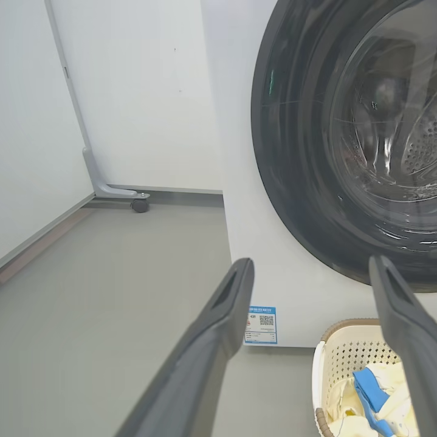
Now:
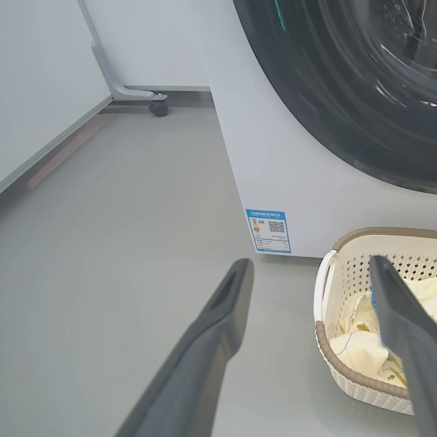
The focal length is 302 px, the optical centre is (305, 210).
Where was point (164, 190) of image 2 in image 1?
[146, 286]
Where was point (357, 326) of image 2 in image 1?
[345, 411]
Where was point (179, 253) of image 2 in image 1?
[164, 351]
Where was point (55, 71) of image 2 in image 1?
[47, 171]
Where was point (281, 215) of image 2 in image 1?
[272, 310]
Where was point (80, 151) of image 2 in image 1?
[56, 245]
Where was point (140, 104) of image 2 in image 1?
[120, 201]
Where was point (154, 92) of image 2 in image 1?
[136, 191]
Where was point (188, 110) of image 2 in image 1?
[166, 207]
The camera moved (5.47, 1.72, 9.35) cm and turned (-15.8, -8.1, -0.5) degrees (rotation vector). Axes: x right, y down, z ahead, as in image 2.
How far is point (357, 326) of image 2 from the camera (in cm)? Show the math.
In image 1: (345, 411)
Lens distortion: small
Without the rotation = (345, 411) rotated by (15.8, 8.1, 0.5) degrees = (380, 311)
Parallax in x = 380 - 357 = 23 px
Pixels from centre = 380 - 305 = 75 px
Depth = (focal length * move right - pixels from centre * move ahead) / parallax = (302 * 5.47 - 75 * 9.35) / 23 = (1651.94 - 701.25) / 23 = 950.69 / 23 = 41.3 cm
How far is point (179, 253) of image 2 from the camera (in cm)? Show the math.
In image 1: (164, 351)
Lens distortion: small
Without the rotation = (164, 351) rotated by (15.8, 8.1, 0.5) degrees = (221, 254)
Parallax in x = 221 - 179 = 42 px
Pixels from centre = 221 - 305 = -84 px
Depth = (focal length * move right - pixels from centre * move ahead) / parallax = (302 * 5.47 - (-84) * 9.35) / 42 = (1651.94 - (-785.4)) / 42 = 2437.34 / 42 = 58.0 cm
